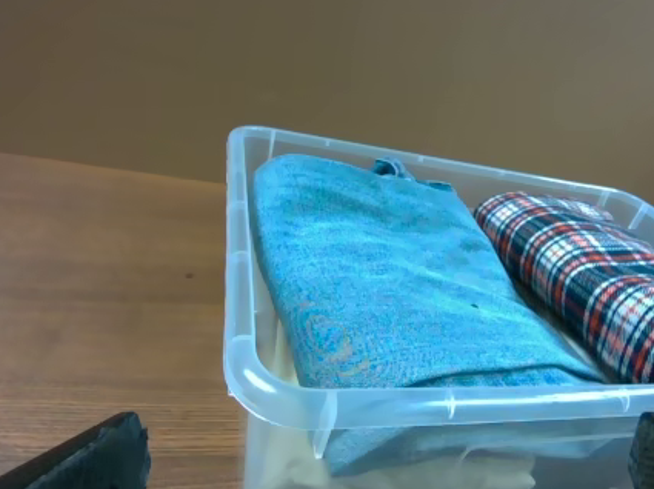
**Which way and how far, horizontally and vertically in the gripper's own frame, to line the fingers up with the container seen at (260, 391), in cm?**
It's 4 centimeters left and 3 centimeters down.

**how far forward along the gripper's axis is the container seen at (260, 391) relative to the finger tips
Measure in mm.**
49 millimeters in the pointing direction.

